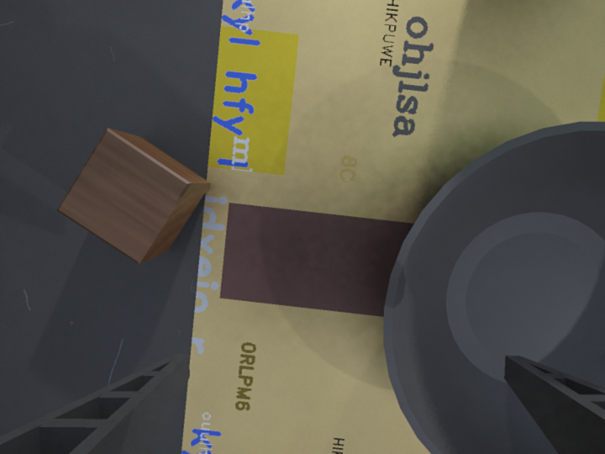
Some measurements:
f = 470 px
range to the cube at (x=133, y=196) - 6.5 inches
camera distance difference the spot at pixel (x=520, y=336) vs the spot at pixel (x=416, y=404) - 1.2 inches
line length the cube at (x=133, y=196) to the bowl at (x=500, y=290) - 5.9 inches
camera range to the spot at pixel (x=77, y=248) - 8.0 inches
the bowl at (x=500, y=290) camera range - 7.8 inches
